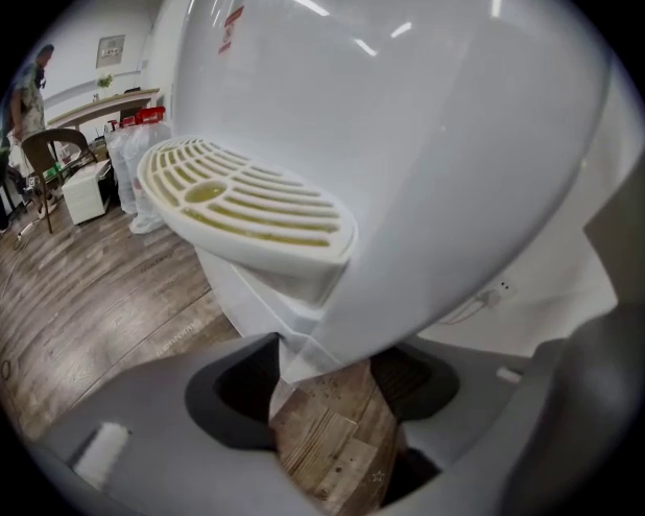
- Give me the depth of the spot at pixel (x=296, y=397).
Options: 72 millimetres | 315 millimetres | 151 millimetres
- 315 millimetres
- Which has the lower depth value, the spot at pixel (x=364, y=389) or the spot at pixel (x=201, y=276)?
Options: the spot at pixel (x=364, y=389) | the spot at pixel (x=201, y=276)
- the spot at pixel (x=364, y=389)
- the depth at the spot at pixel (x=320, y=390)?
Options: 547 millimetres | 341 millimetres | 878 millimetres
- 341 millimetres
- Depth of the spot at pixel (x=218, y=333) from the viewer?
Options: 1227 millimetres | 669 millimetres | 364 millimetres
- 364 millimetres
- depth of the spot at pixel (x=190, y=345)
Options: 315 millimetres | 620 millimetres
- 315 millimetres
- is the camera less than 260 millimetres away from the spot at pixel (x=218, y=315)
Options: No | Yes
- No
